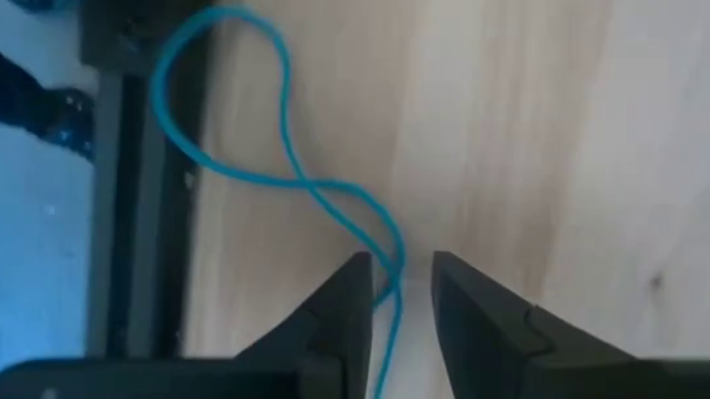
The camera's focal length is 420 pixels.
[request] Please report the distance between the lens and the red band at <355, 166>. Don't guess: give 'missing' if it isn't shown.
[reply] missing
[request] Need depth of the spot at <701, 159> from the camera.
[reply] About 106 mm.
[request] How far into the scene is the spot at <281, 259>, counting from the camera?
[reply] About 112 mm.
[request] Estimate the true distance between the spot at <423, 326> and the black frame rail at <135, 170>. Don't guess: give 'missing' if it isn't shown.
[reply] About 84 mm.
